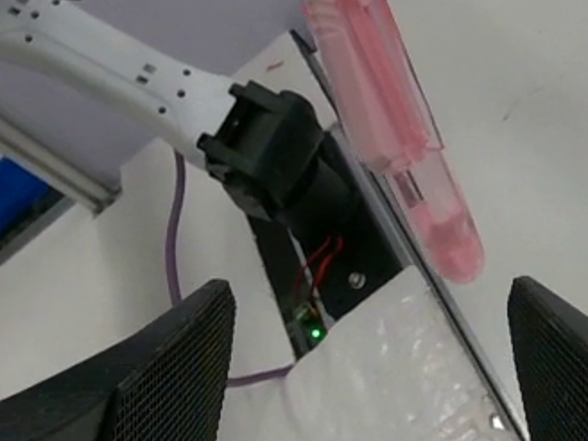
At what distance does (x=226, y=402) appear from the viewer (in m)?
0.594

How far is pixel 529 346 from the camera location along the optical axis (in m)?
0.125

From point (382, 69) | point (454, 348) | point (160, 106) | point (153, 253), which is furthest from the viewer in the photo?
point (153, 253)

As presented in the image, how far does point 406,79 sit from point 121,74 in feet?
1.308

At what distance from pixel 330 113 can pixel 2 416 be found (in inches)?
24.58

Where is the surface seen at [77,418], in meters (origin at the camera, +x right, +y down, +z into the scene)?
(-0.023, 0.022, 0.081)

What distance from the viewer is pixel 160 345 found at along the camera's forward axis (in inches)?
4.21

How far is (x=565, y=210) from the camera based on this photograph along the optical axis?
0.486 metres

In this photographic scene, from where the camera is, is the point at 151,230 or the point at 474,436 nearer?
the point at 474,436

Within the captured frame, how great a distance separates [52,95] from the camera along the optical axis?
0.791m

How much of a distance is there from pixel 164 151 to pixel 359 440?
46.5 centimetres

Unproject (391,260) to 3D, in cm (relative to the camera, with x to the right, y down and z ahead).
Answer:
(7.7, 3.1, 55.1)

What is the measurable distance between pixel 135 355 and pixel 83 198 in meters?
0.792

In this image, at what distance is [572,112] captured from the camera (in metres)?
0.524

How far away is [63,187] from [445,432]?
1.836 feet

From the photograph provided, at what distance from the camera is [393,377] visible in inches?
19.74

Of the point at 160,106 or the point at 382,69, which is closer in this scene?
the point at 382,69

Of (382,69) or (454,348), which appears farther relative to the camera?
(454,348)

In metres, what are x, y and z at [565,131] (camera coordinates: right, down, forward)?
(0.208, -0.068, 0.519)

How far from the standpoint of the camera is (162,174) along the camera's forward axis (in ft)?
2.713

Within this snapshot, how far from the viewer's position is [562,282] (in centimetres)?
46.2

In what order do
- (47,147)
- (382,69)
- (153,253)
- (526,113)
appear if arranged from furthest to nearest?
(47,147), (153,253), (526,113), (382,69)

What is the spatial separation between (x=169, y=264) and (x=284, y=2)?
0.318m
